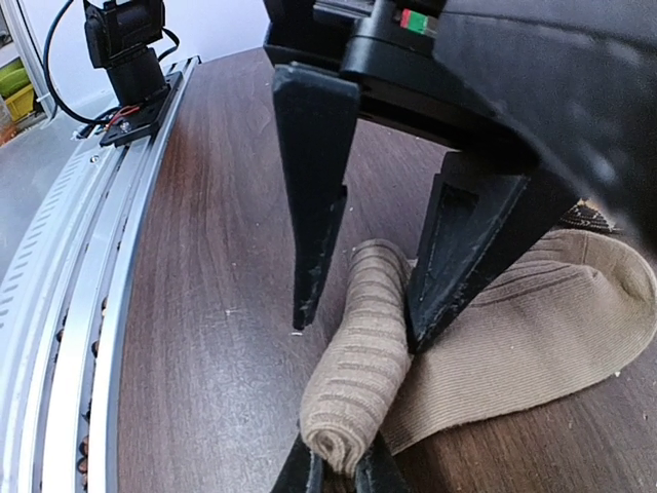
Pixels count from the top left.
Operator: Which object, point [593, 227] or point [355, 290], has more distance to the camera?
Robot: Point [593, 227]
Operator: Distance of point [263, 376] from the lens? A rough figure will do.
Robot: 12 centimetres
Operator: Give the depth of point [429, 128] relative to the camera. A rough figure will do.
Robot: 11 centimetres
Operator: Please tell me the depth of point [603, 459] as seen from the camera. A rough figure will do.
Robot: 8 centimetres
Operator: Camera-to-point [106, 400] range? A rough figure will do.
Robot: 12 centimetres
Operator: Point [603, 459] and point [263, 376]: distance? A rough figure will do.
Robot: 13 centimetres
